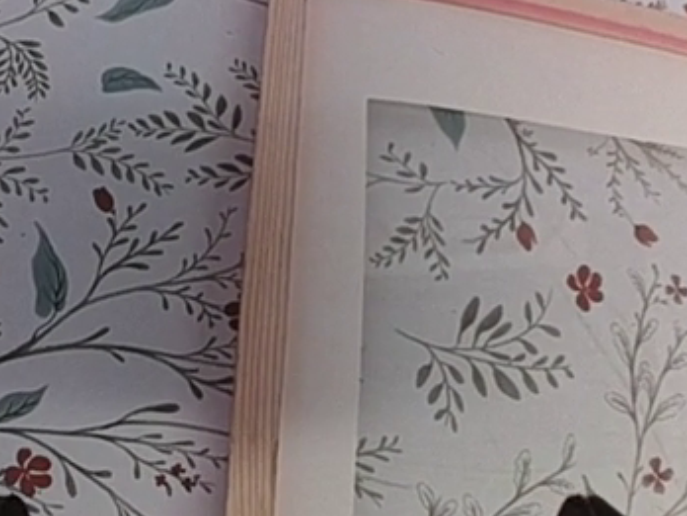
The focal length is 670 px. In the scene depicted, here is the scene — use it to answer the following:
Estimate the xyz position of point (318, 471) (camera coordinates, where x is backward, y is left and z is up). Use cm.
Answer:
(-21.1, 0.7, -6.9)

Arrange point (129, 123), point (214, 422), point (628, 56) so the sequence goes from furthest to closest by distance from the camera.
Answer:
1. point (628, 56)
2. point (129, 123)
3. point (214, 422)

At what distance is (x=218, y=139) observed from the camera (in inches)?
9.33

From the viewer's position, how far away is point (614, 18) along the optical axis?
292 millimetres

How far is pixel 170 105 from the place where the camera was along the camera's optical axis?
0.237 m

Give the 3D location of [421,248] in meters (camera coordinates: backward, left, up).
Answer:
(-0.240, -0.028, 0.003)

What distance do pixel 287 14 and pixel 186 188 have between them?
0.085 metres

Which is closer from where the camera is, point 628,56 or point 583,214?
point 583,214

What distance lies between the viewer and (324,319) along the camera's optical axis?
0.226 meters

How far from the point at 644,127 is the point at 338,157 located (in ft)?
0.464

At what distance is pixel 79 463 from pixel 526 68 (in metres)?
0.230

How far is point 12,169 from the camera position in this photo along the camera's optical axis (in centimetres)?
21.9

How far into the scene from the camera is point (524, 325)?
23.9 centimetres

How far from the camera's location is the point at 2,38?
232 millimetres

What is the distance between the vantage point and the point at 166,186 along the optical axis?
0.749 ft

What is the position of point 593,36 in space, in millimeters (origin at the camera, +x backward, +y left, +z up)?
(-286, -117, 100)

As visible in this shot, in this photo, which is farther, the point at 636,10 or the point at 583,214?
the point at 636,10

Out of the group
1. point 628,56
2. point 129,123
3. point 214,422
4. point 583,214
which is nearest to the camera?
point 214,422

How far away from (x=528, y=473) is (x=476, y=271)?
7.5 cm

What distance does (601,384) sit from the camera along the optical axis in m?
0.238

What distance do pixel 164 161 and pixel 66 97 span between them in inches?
1.84

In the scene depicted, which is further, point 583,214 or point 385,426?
point 583,214

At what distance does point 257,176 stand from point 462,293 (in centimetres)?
8.4
